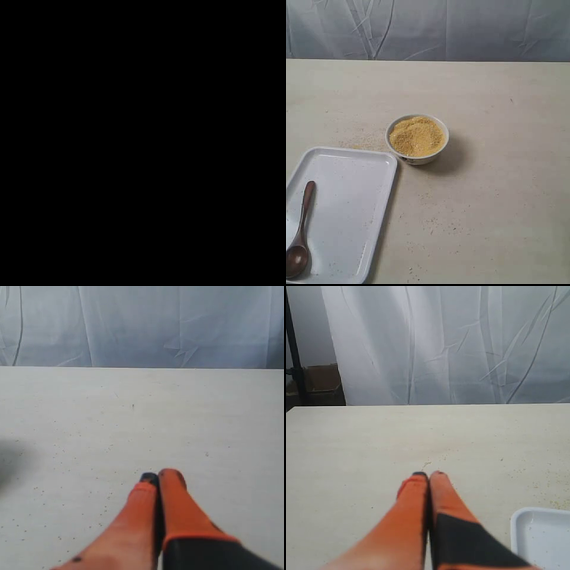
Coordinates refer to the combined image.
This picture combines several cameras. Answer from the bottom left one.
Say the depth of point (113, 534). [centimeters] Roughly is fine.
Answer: Measured from the camera, point (113, 534) is 8 centimeters away.
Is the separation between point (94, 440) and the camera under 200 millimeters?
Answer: nope
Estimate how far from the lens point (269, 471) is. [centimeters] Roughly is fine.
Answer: From the viewpoint of this photo, point (269, 471) is 39 centimeters away.
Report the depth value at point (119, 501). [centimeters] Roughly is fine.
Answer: In this image, the depth of point (119, 501) is roughly 35 centimeters.
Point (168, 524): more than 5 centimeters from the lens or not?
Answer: yep
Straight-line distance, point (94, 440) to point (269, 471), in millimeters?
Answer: In the real scene, point (94, 440) and point (269, 471) are separated by 256 millimeters, point to point.
